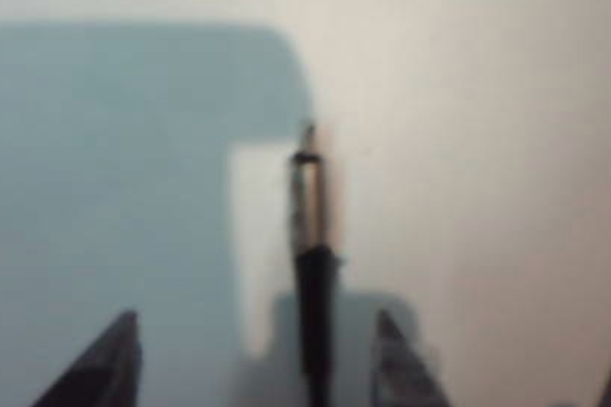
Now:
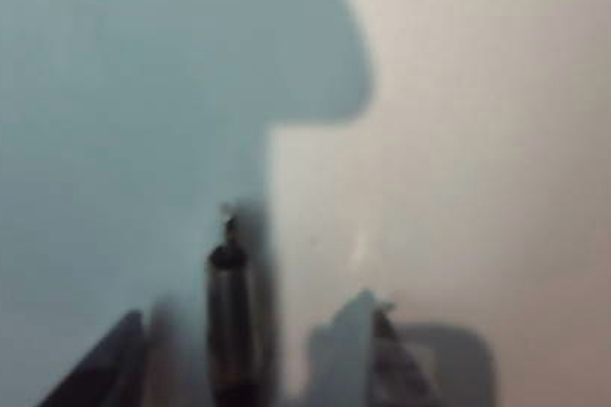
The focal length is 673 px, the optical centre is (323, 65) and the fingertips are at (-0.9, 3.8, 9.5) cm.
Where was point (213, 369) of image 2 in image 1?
[295, 239]
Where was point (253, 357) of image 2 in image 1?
[329, 229]
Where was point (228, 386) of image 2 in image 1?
[307, 251]
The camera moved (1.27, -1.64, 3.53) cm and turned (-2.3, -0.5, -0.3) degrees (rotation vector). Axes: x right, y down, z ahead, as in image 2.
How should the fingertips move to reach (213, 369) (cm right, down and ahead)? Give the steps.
Match in image 1: (295, 239)
Lens distortion: small
Corrected for the turn = (295, 239) rotated by (2.3, 0.5, 0.3) degrees = (300, 210)
Disparity in y = 210 - 369 = -159 px
Pixels from centre = 210 - 65 = 145 px
Depth = (focal length * move down - pixels from centre * move ahead) / disparity = (673 * (-1.64) - 145 * 3.53) / (-159) = (-1103.72 - 511.85) / (-159) = -1615.57 / (-159) = 10.2 cm
Right of the camera = (x - centre x) * depth / focal length = (213 - 323) * 10.2 / 673 = -1.7 cm
Down from the camera = (y - centre y) * depth / focal length = (369 - 65) * 10.2 / 673 = 4.6 cm
Offset = (right, down, depth) - fingertips = (-1.7, 4.6, 10.2) - (-0.9, 3.8, 9.5) = (-0.8, 0.8, 0.7) cm
If I closed now, would that point be between the fingertips? yes
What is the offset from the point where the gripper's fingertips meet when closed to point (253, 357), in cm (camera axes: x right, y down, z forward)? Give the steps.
Match in image 1: (329, 229)
Lens distortion: small
Corrected for the turn = (329, 229) rotated by (2.3, 0.5, 0.3) degrees = (334, 201)
Disparity in y = 201 - 357 = -156 px
Pixels from centre = 201 - 65 = 136 px
Depth = (focal length * move down - pixels from centre * move ahead) / disparity = (673 * (-1.64) - 136 * 3.53) / (-156) = (-1103.72 - 480.08) / (-156) = -1583.8 / (-156) = 10.2 cm
Right of the camera = (x - centre x) * depth / focal length = (253 - 323) * 10.2 / 673 = -1.1 cm
Down from the camera = (y - centre y) * depth / focal length = (357 - 65) * 10.2 / 673 = 4.4 cm
Offset = (right, down, depth) - fingertips = (-1.1, 4.4, 10.2) - (-0.9, 3.8, 9.5) = (-0.2, 0.6, 0.7) cm
If I closed now, would that point be between the fingertips? yes
